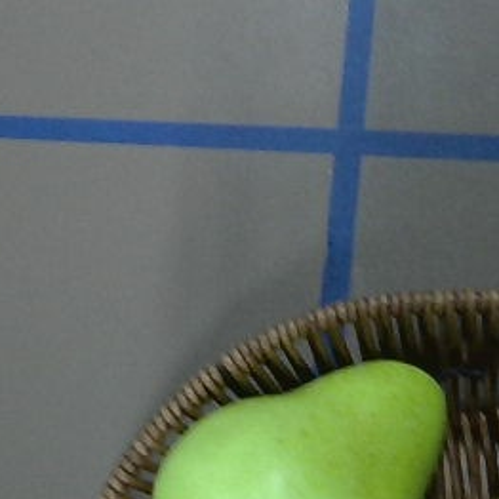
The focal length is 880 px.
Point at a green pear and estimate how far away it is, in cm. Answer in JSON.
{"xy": [286, 494], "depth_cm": 22.3}
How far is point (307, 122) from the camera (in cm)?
33.5
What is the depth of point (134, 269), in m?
0.332
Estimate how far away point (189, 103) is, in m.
0.346
